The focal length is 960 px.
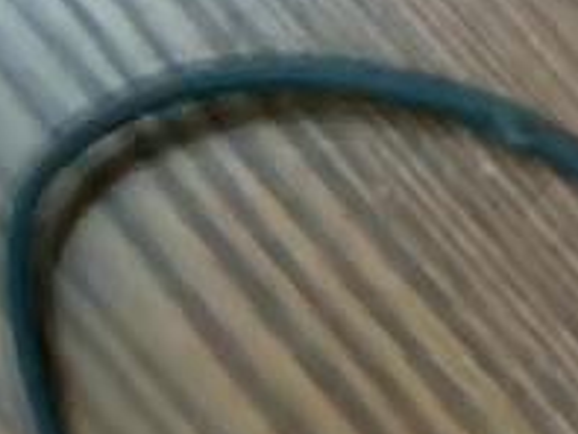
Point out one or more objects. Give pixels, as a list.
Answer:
- cables (30,303)

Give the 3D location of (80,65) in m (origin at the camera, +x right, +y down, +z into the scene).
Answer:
(-0.027, -0.019, 0.120)

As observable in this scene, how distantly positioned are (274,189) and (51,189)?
0.092ft

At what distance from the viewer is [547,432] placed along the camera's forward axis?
115 millimetres

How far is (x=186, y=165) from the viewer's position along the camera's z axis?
0.119 m

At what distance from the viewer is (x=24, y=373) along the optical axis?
0.114 meters

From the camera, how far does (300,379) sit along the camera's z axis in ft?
0.381

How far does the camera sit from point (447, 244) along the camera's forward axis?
117mm

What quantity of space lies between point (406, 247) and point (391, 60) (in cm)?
2.3

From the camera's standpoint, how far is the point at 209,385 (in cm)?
11.6

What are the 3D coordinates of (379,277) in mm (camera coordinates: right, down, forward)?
(11, 7, 117)

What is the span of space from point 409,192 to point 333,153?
0.010 m

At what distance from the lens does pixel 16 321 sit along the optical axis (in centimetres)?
11.5

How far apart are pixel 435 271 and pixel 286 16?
3.6cm

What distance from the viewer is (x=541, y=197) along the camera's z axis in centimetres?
11.8
